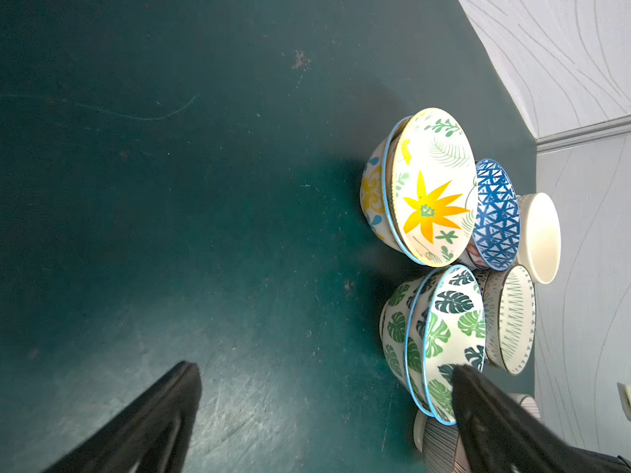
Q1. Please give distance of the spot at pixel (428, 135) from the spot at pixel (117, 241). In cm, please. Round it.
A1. about 23 cm

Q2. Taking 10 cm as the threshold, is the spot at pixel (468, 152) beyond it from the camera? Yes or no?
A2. yes

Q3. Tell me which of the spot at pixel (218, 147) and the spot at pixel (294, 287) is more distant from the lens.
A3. the spot at pixel (294, 287)

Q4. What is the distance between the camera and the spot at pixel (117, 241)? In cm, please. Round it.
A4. about 14 cm

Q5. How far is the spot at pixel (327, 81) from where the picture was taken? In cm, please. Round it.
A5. about 22 cm

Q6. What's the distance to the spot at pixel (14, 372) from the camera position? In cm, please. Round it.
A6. about 12 cm

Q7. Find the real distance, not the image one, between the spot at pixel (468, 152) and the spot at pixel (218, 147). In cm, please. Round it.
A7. about 21 cm

